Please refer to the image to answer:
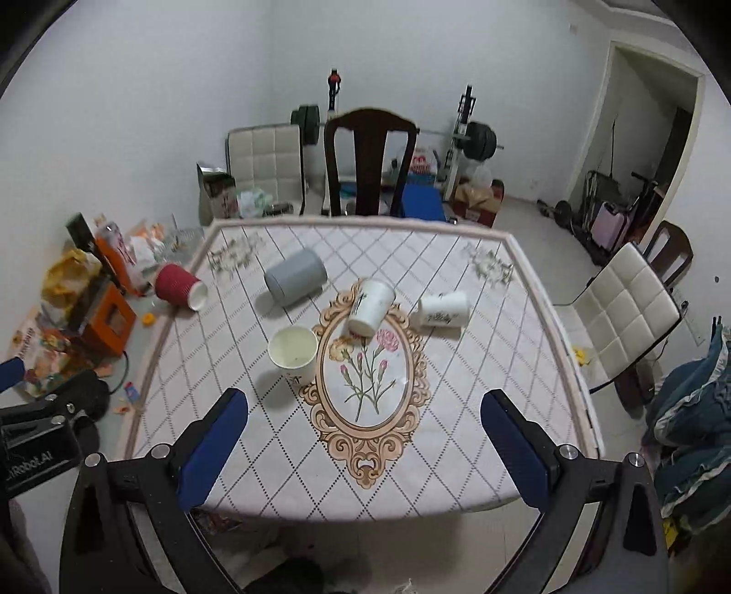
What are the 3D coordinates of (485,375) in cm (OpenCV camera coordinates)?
(22.5, 12.0, 47.3)

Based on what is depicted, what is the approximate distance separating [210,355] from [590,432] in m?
0.76

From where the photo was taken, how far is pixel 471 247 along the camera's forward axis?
713 millimetres

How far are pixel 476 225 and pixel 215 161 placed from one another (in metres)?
1.95

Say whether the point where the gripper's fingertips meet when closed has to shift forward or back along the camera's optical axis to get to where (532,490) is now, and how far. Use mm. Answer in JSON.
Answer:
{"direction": "back", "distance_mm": 63}

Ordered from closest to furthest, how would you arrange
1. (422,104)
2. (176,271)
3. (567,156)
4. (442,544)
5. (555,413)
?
1. (555,413)
2. (176,271)
3. (442,544)
4. (422,104)
5. (567,156)

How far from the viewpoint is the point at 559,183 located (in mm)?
2279

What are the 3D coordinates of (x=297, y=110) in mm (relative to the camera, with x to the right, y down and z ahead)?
(-458, -1379, 1555)

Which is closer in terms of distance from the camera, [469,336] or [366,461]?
[366,461]

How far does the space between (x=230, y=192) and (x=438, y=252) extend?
2.971 ft

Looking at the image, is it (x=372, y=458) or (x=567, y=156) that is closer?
(x=372, y=458)

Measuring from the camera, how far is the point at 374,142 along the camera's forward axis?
1.12 m

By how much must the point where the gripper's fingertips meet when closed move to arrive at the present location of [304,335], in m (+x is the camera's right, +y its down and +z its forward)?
(-0.087, 0.001, 0.277)

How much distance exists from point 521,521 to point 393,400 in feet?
3.36

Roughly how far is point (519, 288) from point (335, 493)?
60.9 centimetres

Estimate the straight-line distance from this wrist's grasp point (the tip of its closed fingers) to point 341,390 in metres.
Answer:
0.33

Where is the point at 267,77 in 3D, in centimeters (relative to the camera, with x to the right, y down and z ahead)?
(-71.3, -173.5, 147.8)

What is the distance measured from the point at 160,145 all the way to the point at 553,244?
2.87 m

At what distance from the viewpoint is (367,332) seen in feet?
1.62

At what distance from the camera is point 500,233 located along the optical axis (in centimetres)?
77.6

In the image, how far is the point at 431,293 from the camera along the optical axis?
595 mm

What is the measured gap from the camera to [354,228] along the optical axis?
0.73 meters

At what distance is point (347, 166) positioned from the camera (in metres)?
2.29

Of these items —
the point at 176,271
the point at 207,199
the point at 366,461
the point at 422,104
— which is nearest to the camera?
the point at 366,461

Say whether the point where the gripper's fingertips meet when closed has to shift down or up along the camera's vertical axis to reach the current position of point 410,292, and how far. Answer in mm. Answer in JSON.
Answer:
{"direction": "up", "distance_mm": 75}

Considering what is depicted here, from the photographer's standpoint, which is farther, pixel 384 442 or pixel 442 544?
pixel 442 544

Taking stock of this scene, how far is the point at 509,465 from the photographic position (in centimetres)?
8.5
